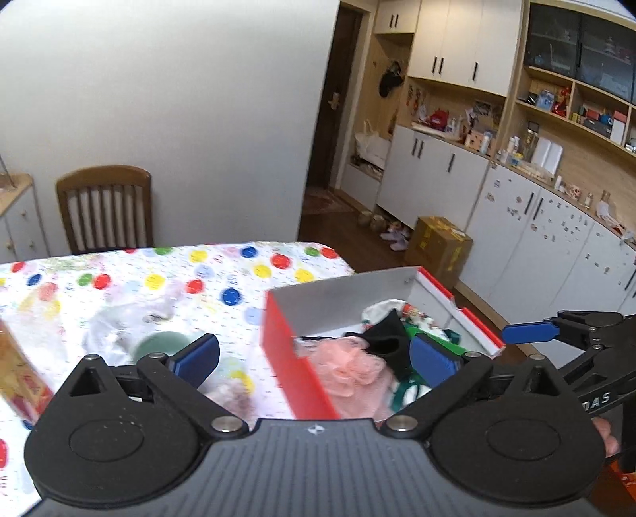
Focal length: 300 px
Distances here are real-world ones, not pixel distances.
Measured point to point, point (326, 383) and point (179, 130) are 112.0 centimeters apart.
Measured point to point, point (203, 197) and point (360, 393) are 114.9 centimeters apart.
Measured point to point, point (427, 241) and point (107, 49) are 208.8 centimeters apart.
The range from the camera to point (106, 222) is 103.5 centimeters.
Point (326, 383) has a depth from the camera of 31.5 centimeters.
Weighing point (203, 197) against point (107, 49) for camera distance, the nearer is point (107, 49).
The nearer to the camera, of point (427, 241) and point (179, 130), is point (179, 130).
